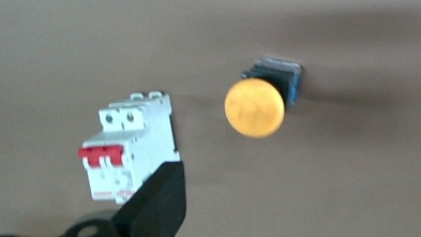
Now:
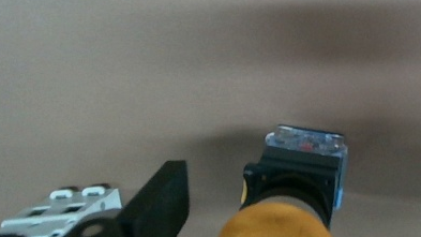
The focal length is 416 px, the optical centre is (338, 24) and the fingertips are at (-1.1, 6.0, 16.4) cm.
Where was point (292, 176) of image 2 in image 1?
[267, 76]
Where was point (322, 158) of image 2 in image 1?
[285, 72]
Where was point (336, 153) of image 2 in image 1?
[293, 70]
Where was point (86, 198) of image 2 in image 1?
[151, 99]
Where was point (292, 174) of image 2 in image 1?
[267, 77]
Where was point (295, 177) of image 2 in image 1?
[268, 77]
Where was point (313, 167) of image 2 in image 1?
[278, 74]
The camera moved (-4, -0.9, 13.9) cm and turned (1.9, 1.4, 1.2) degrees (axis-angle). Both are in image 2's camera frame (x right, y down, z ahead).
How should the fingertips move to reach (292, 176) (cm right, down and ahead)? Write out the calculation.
In image 1: (267, 76)
Lens distortion: small
Without the rotation = (267, 76) rotated by (-1.9, -1.4, -1.2) degrees = (257, 92)
Disparity in y = 92 - 176 = -84 px
Pixels from centre = 92 - 24 = 68 px
Depth = (focal length * move down - pixels from centre * move ahead) / disparity = (416 * (-0.9) - 68 * 13.9) / (-84) = (-374.4 - 945.2) / (-84) = -1319.6 / (-84) = 15.7 cm
Right of the camera = (x - centre x) * depth / focal length = (292 - 338) * 15.7 / 416 = -1.7 cm
Down from the camera = (y - centre y) * depth / focal length = (176 - 24) * 15.7 / 416 = 5.7 cm
Offset = (right, down, depth) - fingertips = (-1.7, 5.7, 15.7) - (-1.1, 6.0, 16.4) = (-0.6, -0.3, -0.7) cm
Would the fingertips close on that exact spot? yes
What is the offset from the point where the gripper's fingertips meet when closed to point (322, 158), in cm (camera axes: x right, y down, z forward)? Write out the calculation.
In image 1: (285, 72)
Lens distortion: small
Without the rotation = (285, 72) rotated by (-1.9, -1.4, -1.2) degrees = (276, 87)
Disparity in y = 87 - 158 = -71 px
Pixels from centre = 87 - 24 = 63 px
Depth = (focal length * move down - pixels from centre * move ahead) / disparity = (416 * (-0.9) - 63 * 13.9) / (-71) = (-374.4 - 875.7) / (-71) = -1250.1 / (-71) = 17.6 cm
Right of the camera = (x - centre x) * depth / focal length = (322 - 338) * 17.6 / 416 = -0.7 cm
Down from the camera = (y - centre y) * depth / focal length = (158 - 24) * 17.6 / 416 = 5.7 cm
Offset = (right, down, depth) - fingertips = (-0.7, 5.7, 17.6) - (-1.1, 6.0, 16.4) = (0.4, -0.3, 1.2) cm
Would the fingertips close on that exact spot? maybe
